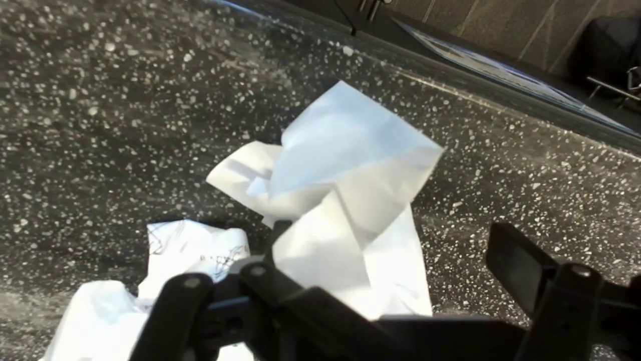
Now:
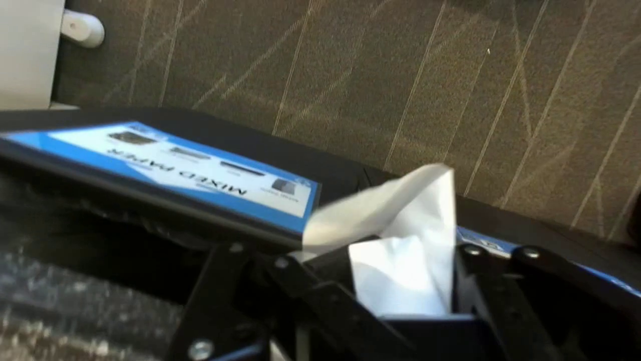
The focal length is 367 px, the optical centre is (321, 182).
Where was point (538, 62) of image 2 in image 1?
out of view
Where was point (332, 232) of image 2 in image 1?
moved
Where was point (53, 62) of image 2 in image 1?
out of view
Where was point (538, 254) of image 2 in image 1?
on the gripper
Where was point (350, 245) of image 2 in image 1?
moved
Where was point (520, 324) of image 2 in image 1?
on the gripper
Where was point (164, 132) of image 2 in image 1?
out of view
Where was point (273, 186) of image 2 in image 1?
out of view
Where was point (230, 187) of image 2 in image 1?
out of view
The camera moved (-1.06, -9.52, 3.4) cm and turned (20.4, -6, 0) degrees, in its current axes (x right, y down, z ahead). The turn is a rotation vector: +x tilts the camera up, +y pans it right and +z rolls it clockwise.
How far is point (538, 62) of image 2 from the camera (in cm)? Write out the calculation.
Match in image 1: out of view, so can't triangulate
Estimated depth: about 88.4 cm
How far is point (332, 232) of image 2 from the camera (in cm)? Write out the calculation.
Match in image 1: it moved, so can't triangulate
Estimated depth: about 15.4 cm
